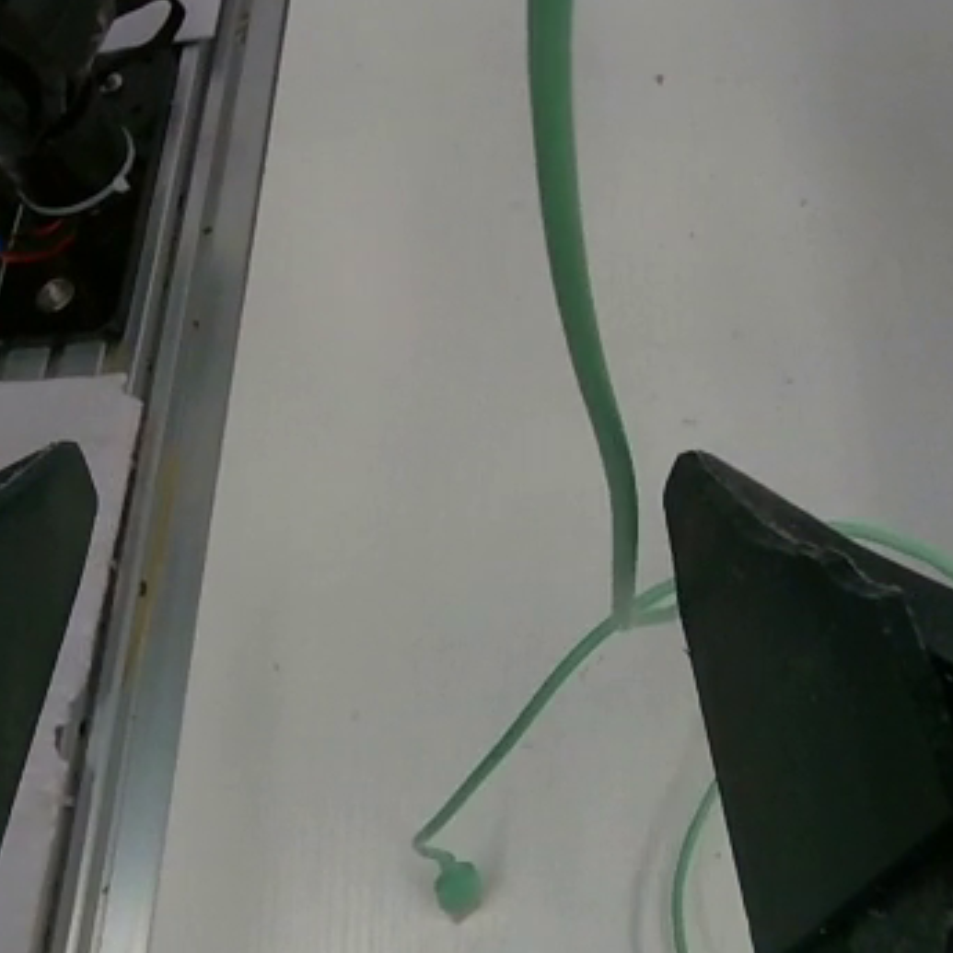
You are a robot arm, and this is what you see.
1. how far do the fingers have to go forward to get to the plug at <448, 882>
approx. 1.1 cm
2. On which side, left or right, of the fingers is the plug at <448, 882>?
right
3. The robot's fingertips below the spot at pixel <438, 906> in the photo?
no
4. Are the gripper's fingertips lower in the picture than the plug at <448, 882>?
no
